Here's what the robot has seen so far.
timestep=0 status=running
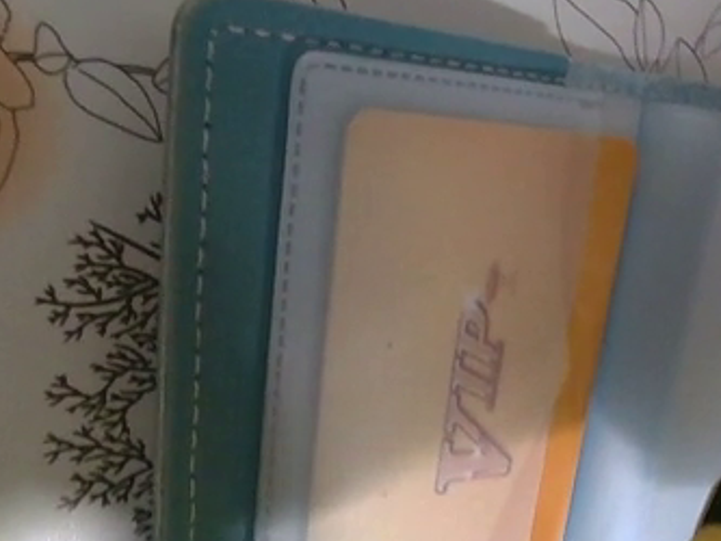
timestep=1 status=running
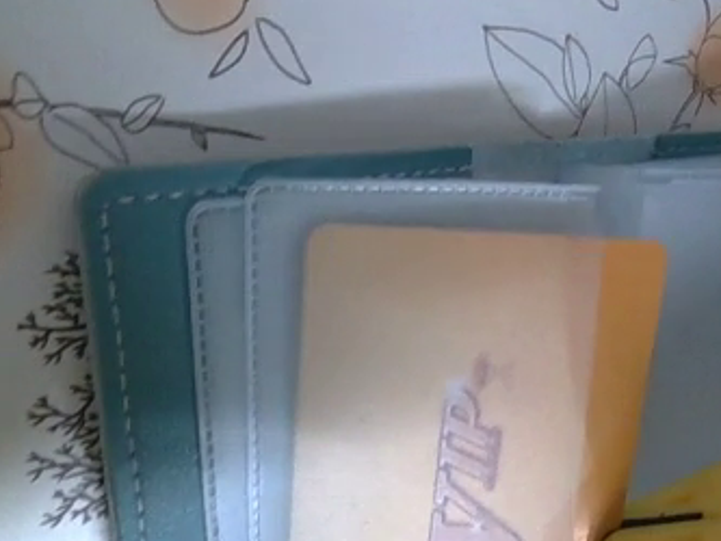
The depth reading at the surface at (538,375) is 0.13 m.
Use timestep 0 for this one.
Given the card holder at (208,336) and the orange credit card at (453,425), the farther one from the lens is the orange credit card.
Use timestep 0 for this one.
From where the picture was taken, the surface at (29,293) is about 0.10 m away.
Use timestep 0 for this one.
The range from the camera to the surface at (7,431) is 0.10 m.
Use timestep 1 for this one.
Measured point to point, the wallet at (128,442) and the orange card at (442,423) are 0.04 m apart.
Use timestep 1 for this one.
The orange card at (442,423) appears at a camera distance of 0.12 m.
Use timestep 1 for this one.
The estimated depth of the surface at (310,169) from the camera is 0.12 m.
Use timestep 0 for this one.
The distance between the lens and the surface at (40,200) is 0.10 m.
